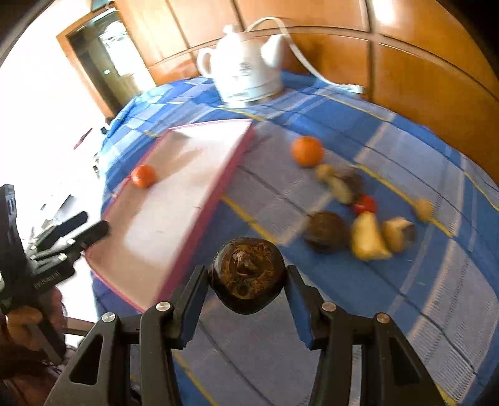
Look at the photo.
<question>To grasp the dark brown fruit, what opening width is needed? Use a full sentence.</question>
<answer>To grasp the dark brown fruit, the gripper must open about 4.7 centimetres.</answer>
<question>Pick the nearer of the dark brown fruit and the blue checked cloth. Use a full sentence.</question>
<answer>In the depth comparison of the dark brown fruit and the blue checked cloth, the closer one is the dark brown fruit.</answer>
